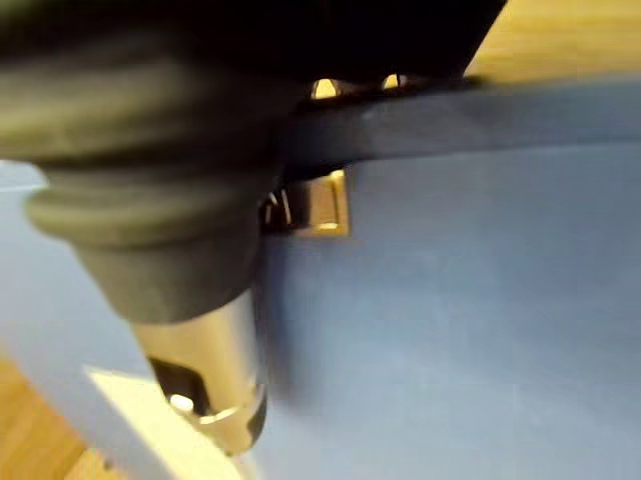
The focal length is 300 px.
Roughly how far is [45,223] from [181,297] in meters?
0.030

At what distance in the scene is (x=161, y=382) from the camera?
0.292 feet

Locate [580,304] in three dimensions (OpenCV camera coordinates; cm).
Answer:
(6.7, 1.3, 7.6)

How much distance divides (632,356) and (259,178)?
10.0cm

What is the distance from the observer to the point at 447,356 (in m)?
0.095

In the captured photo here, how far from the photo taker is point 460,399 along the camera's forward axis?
0.102m

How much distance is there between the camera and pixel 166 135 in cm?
5.1

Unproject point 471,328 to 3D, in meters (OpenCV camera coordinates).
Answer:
(0.047, 0.023, 0.088)

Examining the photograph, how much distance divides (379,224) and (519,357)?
0.058 metres

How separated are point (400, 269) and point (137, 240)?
66 millimetres

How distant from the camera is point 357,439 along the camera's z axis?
139 mm

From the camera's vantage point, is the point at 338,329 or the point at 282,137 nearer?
the point at 282,137

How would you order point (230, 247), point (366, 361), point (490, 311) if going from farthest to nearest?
point (366, 361) → point (490, 311) → point (230, 247)

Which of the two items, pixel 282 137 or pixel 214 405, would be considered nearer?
pixel 282 137

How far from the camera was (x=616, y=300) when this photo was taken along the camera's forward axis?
0.232 feet

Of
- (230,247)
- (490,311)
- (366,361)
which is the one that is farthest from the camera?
(366,361)

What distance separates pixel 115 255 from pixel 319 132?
0.050m

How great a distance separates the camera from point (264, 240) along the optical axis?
8.4cm

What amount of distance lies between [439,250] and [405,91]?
41 millimetres

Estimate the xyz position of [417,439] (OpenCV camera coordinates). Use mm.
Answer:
(45, 80, 129)

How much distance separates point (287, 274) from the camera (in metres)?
0.095

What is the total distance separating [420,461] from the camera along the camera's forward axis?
5.46 inches

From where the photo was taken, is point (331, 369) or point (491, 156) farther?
point (331, 369)
